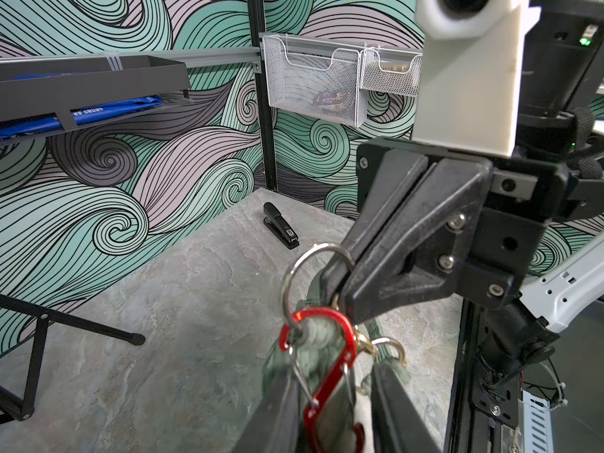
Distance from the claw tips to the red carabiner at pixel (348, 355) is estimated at 0.013 metres.
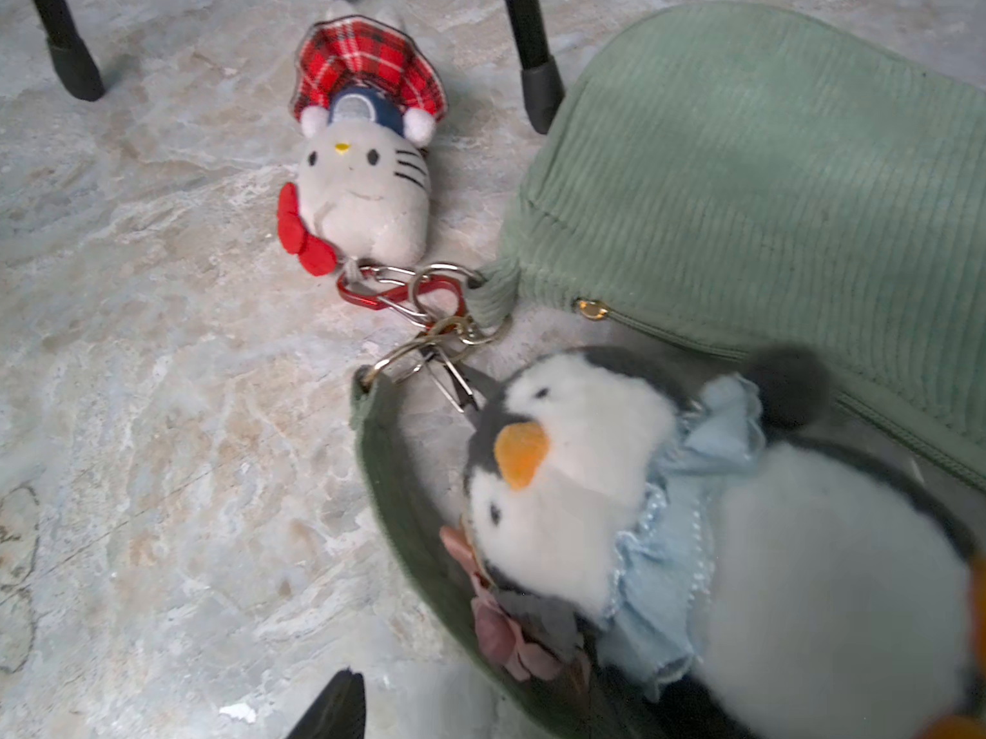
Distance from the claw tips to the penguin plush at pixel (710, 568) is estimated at 0.045 metres.
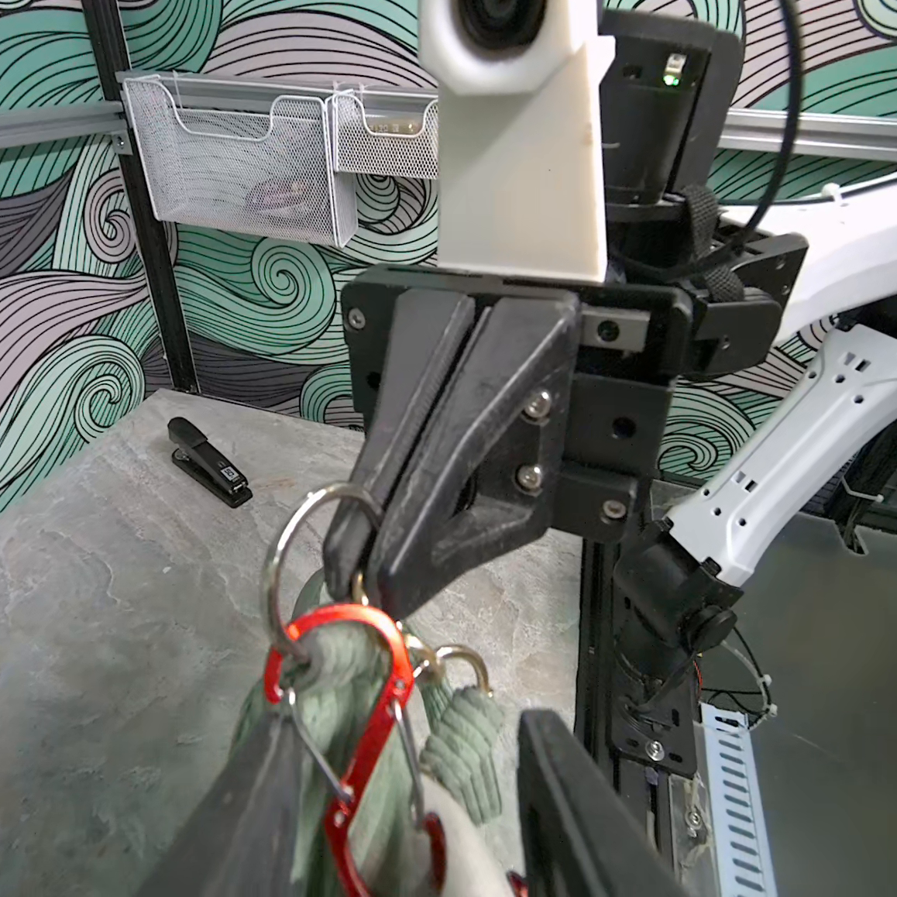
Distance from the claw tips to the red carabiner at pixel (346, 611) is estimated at 0.024 metres.
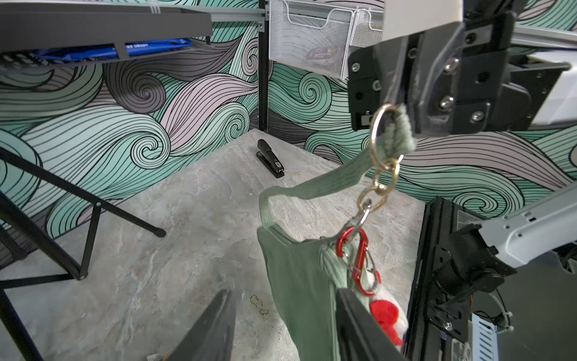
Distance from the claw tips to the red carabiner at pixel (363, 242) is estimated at 0.068 metres.
